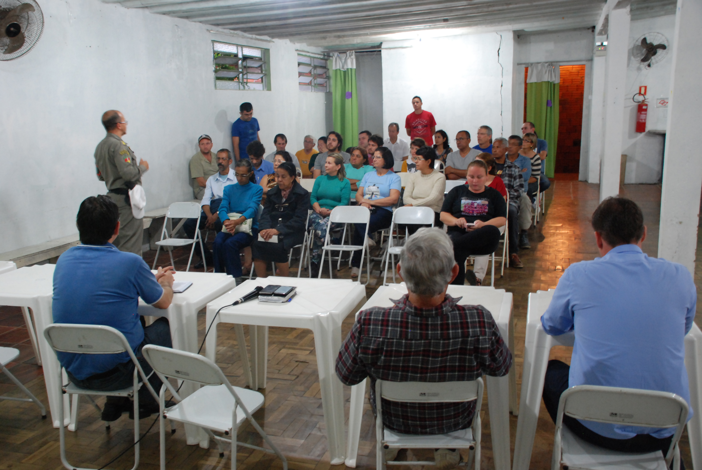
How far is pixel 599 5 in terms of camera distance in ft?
26.0

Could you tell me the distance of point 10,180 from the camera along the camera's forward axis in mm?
5043

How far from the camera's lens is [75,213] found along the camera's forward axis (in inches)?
228

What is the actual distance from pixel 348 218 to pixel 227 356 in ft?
6.35

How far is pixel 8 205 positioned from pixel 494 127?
8164 mm

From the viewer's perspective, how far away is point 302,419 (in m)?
2.72

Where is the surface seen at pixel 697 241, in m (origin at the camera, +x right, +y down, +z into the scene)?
(4.10, 0.07, 6.24)

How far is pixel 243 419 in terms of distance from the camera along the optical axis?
2072 mm

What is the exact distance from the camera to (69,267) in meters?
2.29

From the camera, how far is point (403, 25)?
867 cm

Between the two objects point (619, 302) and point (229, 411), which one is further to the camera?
point (229, 411)

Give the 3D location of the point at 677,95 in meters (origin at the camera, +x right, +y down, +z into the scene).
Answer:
(2.64, -1.13, 4.27)

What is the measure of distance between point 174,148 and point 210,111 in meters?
1.04

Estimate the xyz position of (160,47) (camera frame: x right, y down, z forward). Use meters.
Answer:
(-2.49, -2.45, 6.91)

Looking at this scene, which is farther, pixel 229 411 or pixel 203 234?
pixel 203 234

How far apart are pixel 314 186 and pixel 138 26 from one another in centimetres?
323

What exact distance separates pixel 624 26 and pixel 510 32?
10.4 ft

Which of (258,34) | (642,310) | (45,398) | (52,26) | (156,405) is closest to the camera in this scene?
(642,310)

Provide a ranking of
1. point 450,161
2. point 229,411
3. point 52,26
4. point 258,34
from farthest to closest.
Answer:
1. point 258,34
2. point 450,161
3. point 52,26
4. point 229,411

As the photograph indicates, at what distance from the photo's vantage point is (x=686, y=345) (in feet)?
6.31

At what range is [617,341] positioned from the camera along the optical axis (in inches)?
67.2

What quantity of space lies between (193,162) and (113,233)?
5154 mm

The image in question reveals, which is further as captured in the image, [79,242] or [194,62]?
[194,62]
